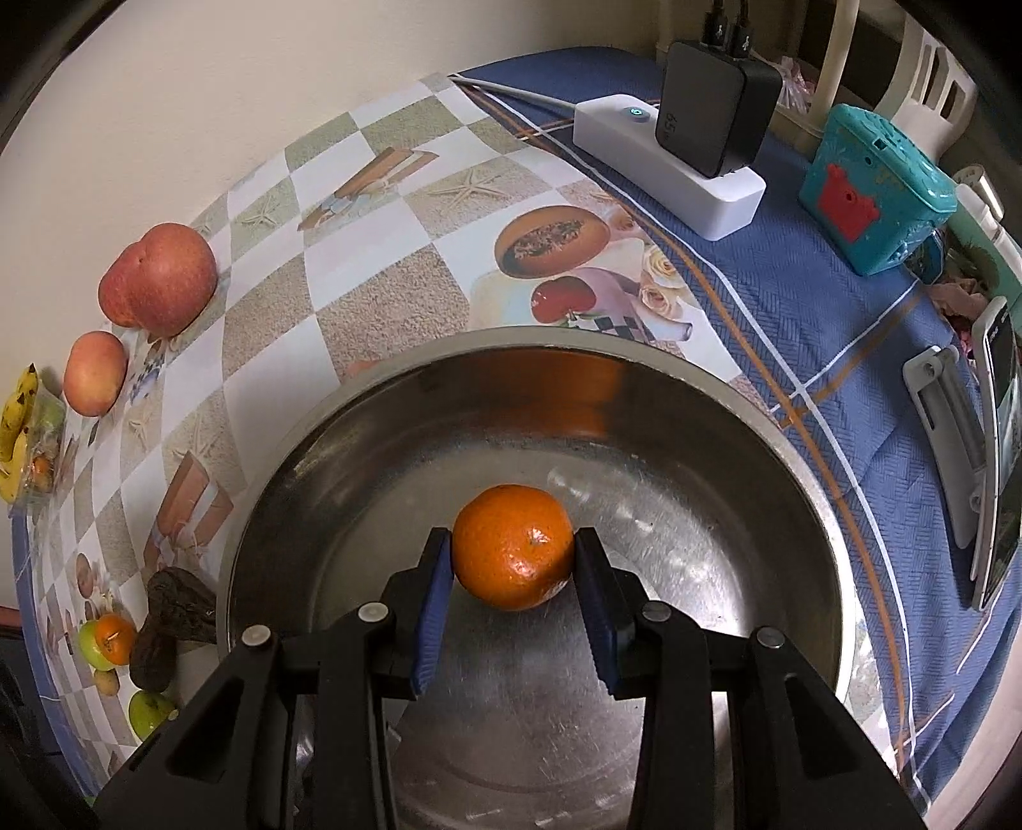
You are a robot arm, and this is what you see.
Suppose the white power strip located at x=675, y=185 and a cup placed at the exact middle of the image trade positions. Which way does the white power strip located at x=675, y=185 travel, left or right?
left
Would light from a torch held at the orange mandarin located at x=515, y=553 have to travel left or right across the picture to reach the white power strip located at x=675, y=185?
right
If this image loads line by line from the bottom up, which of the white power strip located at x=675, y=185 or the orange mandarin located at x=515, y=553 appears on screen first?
the orange mandarin
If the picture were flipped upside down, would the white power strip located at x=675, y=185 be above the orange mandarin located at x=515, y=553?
no
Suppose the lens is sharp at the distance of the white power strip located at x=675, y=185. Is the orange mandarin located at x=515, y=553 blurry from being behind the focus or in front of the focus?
in front of the focus
